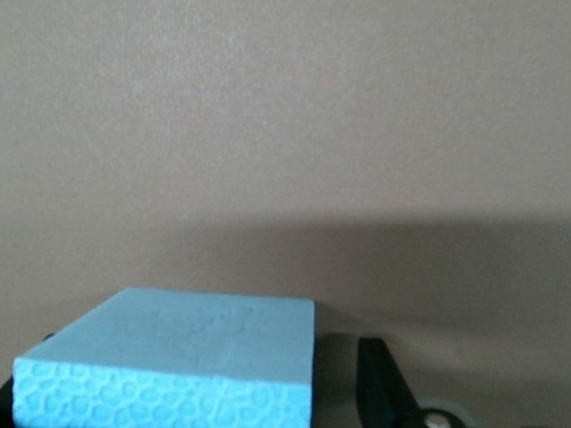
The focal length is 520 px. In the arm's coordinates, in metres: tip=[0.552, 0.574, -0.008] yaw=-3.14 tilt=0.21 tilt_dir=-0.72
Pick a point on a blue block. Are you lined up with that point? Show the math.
Blue block: pixel (178, 381)
Going straight down, the gripper lands at: (220, 350)
Offset right in the picture: about 0.006 m (as if seen from straight overhead; perspective puts the point's pixel left of the landing spot)
Offset up in the picture: about 0.016 m (as if seen from straight overhead; perspective puts the point's pixel below the landing spot)
Picture right, in the arm's axes = (cos(yaw), sin(yaw)) = (cos(-3.14), sin(-3.14)) = (-1.000, -0.002)
Picture up, in the arm's axes = (-sin(yaw), cos(yaw)) = (0.002, -1.000)
Move = offset right * picture right + offset up * picture up = 0.006 * (-1.000, -0.002) + 0.016 * (0.002, -1.000) = (-0.006, -0.016) m
New position = tip + move = (0.552, 0.574) + (-0.006, -0.016) = (0.546, 0.558) m
Length of the move = sqrt((-0.006)^2 + (-0.016)^2) = 0.017 m
Lined up (within 0.02 m)? 0.017 < 0.02, so yes
